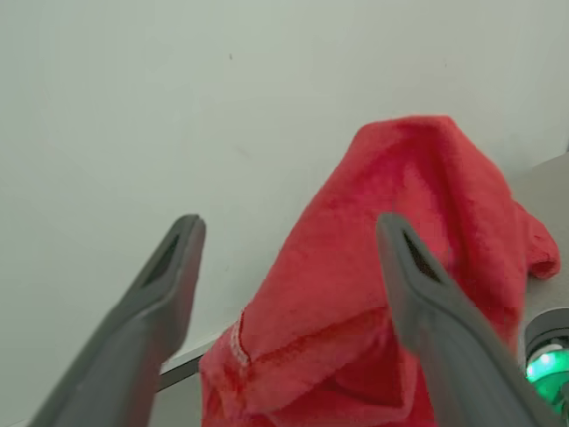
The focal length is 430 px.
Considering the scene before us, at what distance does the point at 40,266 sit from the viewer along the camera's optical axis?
0.605m

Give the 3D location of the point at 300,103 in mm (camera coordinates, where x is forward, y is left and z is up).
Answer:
(776, -28, 203)

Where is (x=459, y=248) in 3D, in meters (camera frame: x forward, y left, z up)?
(0.145, -0.059, -0.012)

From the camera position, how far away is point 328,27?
75.3 cm

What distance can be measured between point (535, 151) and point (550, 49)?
34.3cm

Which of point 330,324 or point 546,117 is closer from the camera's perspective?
point 330,324

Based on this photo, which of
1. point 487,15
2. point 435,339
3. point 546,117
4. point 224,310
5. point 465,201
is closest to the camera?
point 435,339

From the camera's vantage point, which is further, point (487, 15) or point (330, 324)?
point (487, 15)

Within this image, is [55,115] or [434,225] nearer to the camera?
[434,225]

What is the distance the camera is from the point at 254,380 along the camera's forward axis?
155mm

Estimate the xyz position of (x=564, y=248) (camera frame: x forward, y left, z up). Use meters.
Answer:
(0.616, -0.403, -0.051)

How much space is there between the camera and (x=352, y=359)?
5.62 inches

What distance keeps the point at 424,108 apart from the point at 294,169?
14.81 inches

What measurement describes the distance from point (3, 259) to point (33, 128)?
0.612 feet

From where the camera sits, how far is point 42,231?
589 millimetres

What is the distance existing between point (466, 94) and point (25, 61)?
981 mm

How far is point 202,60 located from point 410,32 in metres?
0.484

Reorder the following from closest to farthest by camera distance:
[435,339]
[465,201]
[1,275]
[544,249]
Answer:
[435,339] < [465,201] < [544,249] < [1,275]

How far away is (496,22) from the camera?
1053 mm

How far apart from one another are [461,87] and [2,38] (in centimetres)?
97.3

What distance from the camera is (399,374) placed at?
0.471 feet

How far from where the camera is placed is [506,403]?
0.062 m

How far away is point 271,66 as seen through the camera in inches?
28.04
